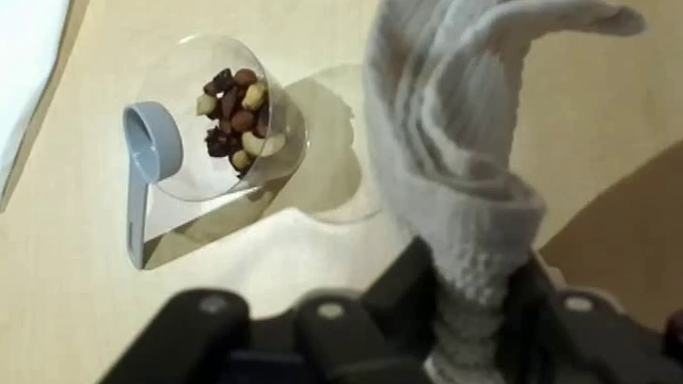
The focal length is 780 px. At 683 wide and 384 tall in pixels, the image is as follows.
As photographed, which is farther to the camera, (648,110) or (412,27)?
(648,110)

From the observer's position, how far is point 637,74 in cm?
37.3

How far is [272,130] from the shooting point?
0.416 m

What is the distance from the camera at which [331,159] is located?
447 mm

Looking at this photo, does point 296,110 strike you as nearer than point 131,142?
No

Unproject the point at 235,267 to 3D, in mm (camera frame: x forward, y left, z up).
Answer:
(471, 64, -46)

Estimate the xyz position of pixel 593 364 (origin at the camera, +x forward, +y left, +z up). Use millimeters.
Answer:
(109, -35, -24)

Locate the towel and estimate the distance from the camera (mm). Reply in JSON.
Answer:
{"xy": [454, 94], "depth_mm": 153}

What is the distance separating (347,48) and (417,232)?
1.010 ft

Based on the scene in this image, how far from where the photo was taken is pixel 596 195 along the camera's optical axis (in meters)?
0.377

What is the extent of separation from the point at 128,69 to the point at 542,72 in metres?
0.278

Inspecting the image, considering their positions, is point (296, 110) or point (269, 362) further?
point (296, 110)

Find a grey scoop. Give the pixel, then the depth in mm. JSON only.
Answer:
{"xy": [153, 143], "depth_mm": 367}

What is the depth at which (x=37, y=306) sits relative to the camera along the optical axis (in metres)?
0.547

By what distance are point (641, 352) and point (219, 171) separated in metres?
0.351

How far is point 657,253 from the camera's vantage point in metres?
0.362

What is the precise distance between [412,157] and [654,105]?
9.98 inches

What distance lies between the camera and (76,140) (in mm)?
543

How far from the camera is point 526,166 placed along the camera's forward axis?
39.4cm
